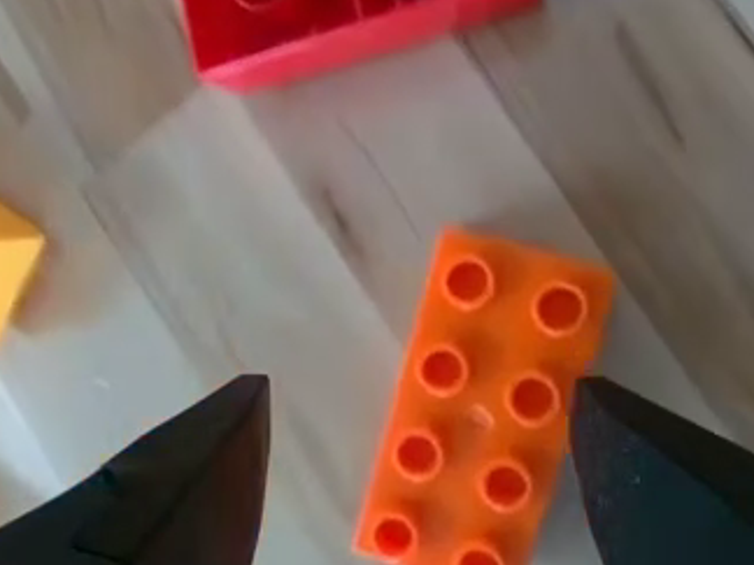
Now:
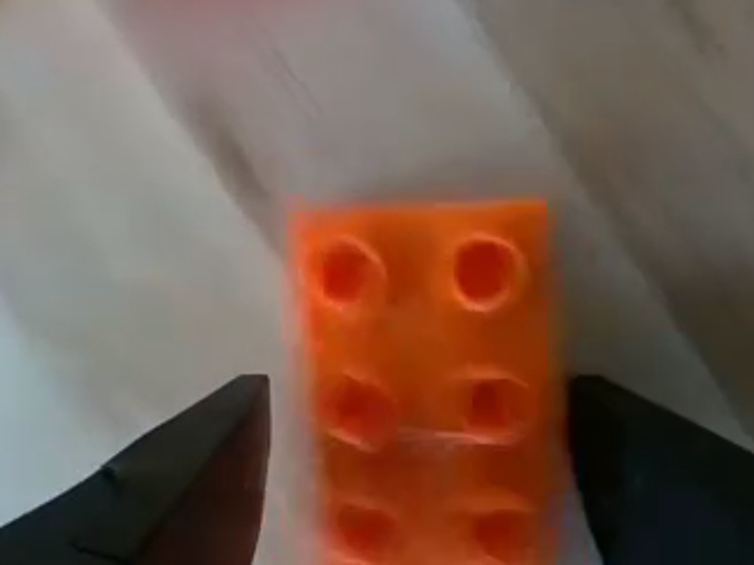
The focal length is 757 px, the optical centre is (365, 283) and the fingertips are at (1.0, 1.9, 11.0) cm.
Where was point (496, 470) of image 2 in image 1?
[535, 446]
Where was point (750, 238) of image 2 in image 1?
[719, 282]
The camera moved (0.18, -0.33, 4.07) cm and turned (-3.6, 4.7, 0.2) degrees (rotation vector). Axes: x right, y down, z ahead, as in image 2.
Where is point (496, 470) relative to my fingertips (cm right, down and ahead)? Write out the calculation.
In image 1: (535, 446)
Lens distortion: small
Corrected for the turn = (535, 446) rotated by (3.6, -4.7, -0.2) degrees = (470, 394)
Disparity in y = 394 − 470 = -76 px
Pixels from centre = 394 − 283 = 111 px
Depth = (focal length × move down − pixels from centre × move ahead) / disparity = (757 × (-0.33) − 111 × 4.07) / (-76) = (-249.81 − 451.77) / (-76) = -701.58 / (-76) = 9.2 cm
Right of the camera = (x − centre x) × depth / focal length = (496 − 365) × 9.2 / 757 = 1.6 cm
Down from the camera = (y − centre y) × depth / focal length = (470 − 283) × 9.2 / 757 = 2.3 cm
Offset = (right, down, depth) − fingertips = (1.6, 2.3, 9.2) − (1.0, 1.9, 11.0) = (0.6, 0.4, -1.8) cm
Between the fingers? yes
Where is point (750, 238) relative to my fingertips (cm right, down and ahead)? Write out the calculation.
In image 1: (719, 282)
Lens distortion: small
Corrected for the turn = (719, 282) rotated by (3.6, -4.7, -0.2) degrees = (646, 234)
Disparity in x = 646 − 750 = -104 px
Pixels from centre = 646 − 365 = 281 px
Depth = (focal length × move right − pixels from centre × move ahead) / disparity = (757 × 0.18 − 281 × 4.07) / (-104) = (136.26 − 1143.67) / (-104) = -1007.41 / (-104) = 9.7 cm
Right of the camera = (x − centre x) × depth / focal length = (750 − 365) × 9.7 / 757 = 4.9 cm
Down from the camera = (y − centre y) × depth / focal length = (238 − 283) × 9.7 / 757 = -0.6 cm
Offset = (right, down, depth) − fingertips = (4.9, -0.6, 9.7) − (1.0, 1.9, 11.0) = (3.9, -2.5, -1.3) cm
Between the fingers? no
